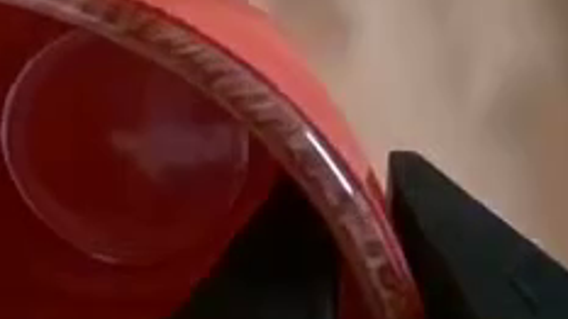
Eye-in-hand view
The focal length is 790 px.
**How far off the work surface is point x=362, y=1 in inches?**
Its height is 0.0 inches.

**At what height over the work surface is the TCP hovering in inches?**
The drop is 6.8 inches.

